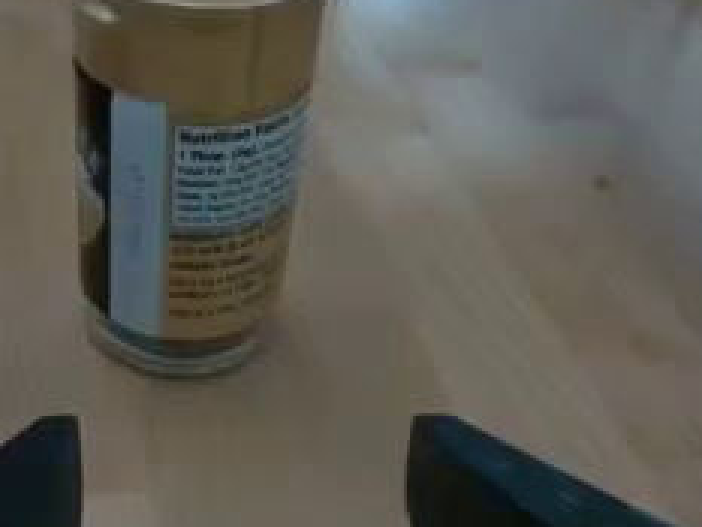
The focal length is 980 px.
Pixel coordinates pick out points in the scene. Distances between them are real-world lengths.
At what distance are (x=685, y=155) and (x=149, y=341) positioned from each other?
240 millimetres

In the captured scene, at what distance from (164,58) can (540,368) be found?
15.1 centimetres

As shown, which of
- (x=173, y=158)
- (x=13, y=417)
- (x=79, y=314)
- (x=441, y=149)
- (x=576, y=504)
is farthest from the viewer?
(x=441, y=149)

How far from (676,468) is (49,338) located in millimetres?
175

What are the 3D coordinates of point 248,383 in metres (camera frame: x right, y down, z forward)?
(-0.029, 0.034, 0.274)

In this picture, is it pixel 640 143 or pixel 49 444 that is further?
pixel 640 143

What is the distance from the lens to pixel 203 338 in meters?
0.262

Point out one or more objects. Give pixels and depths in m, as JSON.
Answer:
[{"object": "tan jar", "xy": [200, 134], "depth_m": 0.221}]

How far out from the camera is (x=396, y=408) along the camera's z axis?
10.92 inches

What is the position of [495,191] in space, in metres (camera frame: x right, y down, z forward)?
(0.050, -0.026, 0.370)

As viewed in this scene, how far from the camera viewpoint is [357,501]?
25.0 centimetres

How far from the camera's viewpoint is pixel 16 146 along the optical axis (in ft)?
1.135

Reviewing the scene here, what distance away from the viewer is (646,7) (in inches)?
20.19

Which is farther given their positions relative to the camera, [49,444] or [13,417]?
[13,417]

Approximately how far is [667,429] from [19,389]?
17.9 centimetres

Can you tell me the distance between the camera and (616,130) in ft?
1.360

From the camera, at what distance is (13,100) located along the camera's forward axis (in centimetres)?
36.9

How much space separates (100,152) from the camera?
0.231m
